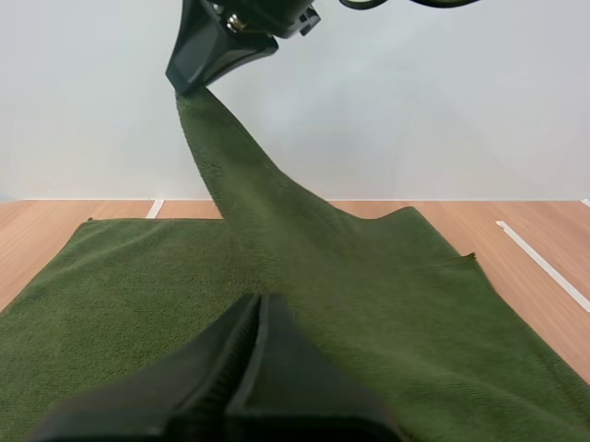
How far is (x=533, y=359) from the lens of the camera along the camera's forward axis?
0.901 feet

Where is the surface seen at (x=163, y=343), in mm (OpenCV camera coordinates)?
(-107, 96, 276)

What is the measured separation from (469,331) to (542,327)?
0.200 ft

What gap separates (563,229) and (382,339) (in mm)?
319

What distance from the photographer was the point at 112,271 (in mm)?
348

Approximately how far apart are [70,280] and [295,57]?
327mm

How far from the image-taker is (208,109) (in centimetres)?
26.1

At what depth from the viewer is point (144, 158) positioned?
455mm

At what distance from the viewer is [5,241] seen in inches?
15.34

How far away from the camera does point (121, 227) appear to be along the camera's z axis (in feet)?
1.36

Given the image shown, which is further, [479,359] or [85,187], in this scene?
[85,187]

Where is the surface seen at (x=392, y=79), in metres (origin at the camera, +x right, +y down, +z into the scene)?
(0.107, -0.165, 0.423)

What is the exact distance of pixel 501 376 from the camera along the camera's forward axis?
27.4cm

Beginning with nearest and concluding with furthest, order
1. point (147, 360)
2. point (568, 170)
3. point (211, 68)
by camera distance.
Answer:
point (211, 68) < point (147, 360) < point (568, 170)

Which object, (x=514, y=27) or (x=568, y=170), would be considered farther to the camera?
(x=568, y=170)

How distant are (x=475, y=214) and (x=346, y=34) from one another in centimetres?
28.5

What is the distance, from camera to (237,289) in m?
0.33

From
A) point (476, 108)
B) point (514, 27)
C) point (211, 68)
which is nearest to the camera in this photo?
point (211, 68)

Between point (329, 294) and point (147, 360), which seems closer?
point (147, 360)

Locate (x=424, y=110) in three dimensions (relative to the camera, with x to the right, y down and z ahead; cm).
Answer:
(15.3, -13.4, 44.5)

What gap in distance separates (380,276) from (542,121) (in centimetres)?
31.3

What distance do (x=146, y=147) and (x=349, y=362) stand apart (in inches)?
13.85

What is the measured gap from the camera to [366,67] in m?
0.41
